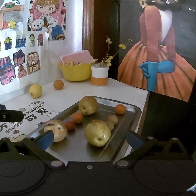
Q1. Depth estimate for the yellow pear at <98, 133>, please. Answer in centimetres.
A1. 19.6 centimetres

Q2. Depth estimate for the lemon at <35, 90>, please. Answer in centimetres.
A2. 39.7 centimetres

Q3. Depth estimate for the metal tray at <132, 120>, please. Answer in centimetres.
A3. 28.7 centimetres

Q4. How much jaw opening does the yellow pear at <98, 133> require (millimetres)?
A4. 50 millimetres

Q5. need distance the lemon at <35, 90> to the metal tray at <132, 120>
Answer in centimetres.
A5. 35.5 centimetres

